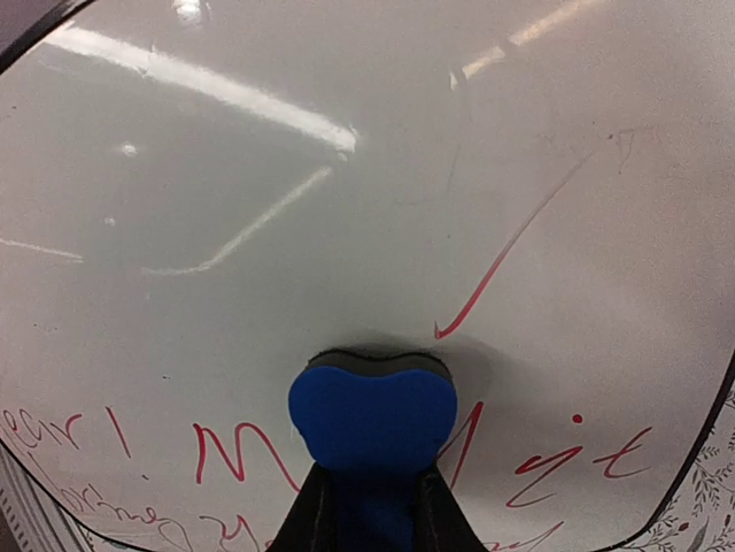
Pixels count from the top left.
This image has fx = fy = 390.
(1) Please report the distance between the lens and the blue eraser located at [373, 415].
A) 0.3 inches
B) 1.5 inches
C) 3.2 inches
D) 0.7 inches
Solution: C
(2) Please report the distance between the lens and the board located at [346, 173].
A) 5.6 inches
B) 3.3 inches
Solution: B
(3) Please report the distance between the lens and pixel [378, 284].
A) 1.8 inches
B) 3.8 inches
Solution: B
(4) Please report the distance between the lens and pixel [91, 282].
A) 2.0 inches
B) 4.1 inches
Solution: B
(5) Please report the distance between the lens and pixel [387, 437].
A) 2.0 inches
B) 3.2 inches
Solution: B
(6) Please report the distance between the lens and pixel [658, 403].
A) 1.7 inches
B) 2.7 inches
C) 1.0 inches
D) 4.3 inches
Solution: D
